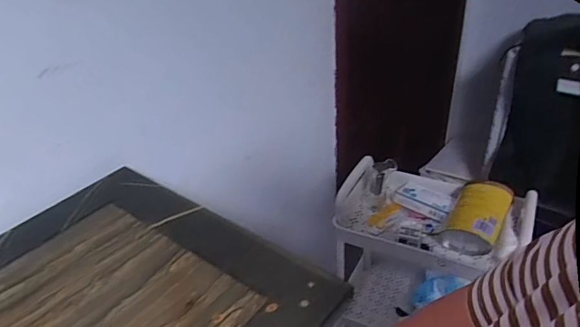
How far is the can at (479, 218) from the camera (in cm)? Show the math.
Opposite edges: (496, 182), (458, 252)
True size ≈ 16.2 cm
Apparent size = √((496 - 458)² + (252 - 182)²) = 80 px
Focal length ≈ 430 px
Distance = focal length × true size / apparent size = 430 × 16.2 / 80 = 87.1 cm
